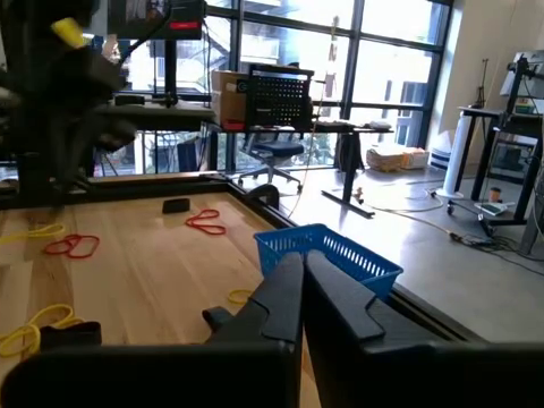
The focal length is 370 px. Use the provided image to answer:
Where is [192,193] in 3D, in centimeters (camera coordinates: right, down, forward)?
(-17.2, -2.3, 79.0)

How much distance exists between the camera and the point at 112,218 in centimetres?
63.2

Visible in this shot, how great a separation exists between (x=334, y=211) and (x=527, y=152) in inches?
85.71

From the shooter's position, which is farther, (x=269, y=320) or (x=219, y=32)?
(x=219, y=32)

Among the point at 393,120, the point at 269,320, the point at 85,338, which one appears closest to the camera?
the point at 269,320

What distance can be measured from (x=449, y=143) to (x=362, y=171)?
43.09 inches

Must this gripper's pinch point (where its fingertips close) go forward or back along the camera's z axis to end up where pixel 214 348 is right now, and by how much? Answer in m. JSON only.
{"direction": "back", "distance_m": 0.073}

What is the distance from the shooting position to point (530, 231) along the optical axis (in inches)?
102.52

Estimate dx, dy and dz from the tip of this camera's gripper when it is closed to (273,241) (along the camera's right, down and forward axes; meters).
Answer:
(-0.008, 0.031, 0.372)

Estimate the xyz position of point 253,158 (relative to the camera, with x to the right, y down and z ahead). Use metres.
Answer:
(-0.179, -0.439, 3.528)

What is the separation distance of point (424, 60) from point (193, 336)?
15.801 ft

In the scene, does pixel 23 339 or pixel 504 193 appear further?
pixel 504 193

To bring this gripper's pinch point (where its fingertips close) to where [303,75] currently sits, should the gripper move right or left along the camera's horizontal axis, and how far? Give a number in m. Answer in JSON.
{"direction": "right", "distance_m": 0.187}

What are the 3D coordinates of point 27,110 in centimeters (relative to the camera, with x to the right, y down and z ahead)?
(-24.3, -9.3, 36.1)

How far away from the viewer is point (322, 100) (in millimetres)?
3927

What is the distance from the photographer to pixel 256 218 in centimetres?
68.4

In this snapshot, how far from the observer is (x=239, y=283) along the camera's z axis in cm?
45.9

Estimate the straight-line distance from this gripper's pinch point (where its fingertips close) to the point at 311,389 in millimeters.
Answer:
243

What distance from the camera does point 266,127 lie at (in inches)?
90.77

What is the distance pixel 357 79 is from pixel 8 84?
13.757 ft

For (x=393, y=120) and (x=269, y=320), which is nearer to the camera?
(x=269, y=320)

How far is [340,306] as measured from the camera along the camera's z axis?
0.07m

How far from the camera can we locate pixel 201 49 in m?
3.23

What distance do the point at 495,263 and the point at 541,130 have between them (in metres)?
0.96

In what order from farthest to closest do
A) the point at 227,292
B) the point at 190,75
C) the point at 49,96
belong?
the point at 190,75
the point at 227,292
the point at 49,96

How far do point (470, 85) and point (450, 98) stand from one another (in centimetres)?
28.4

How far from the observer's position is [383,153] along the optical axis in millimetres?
4495
